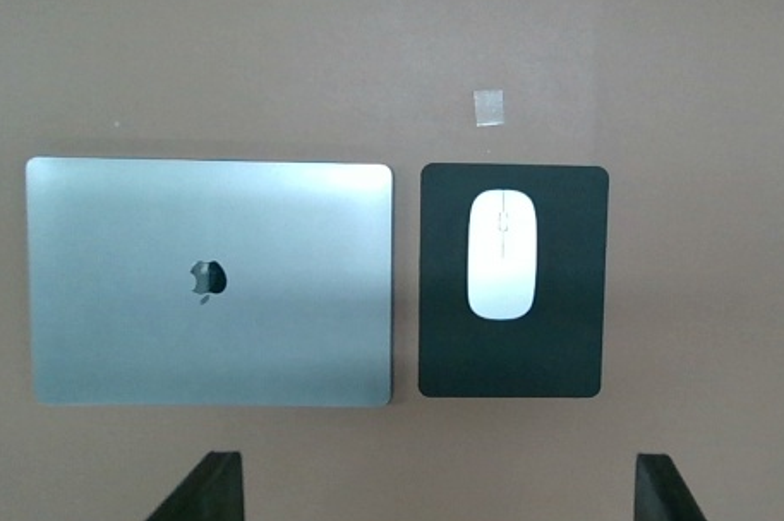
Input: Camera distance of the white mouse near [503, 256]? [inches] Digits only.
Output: 23.0
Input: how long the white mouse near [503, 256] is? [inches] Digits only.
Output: 4.5
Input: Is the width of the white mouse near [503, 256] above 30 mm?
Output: yes
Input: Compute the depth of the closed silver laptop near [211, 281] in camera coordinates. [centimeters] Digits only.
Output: 56.1
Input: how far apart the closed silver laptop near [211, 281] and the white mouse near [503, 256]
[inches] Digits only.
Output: 9.8
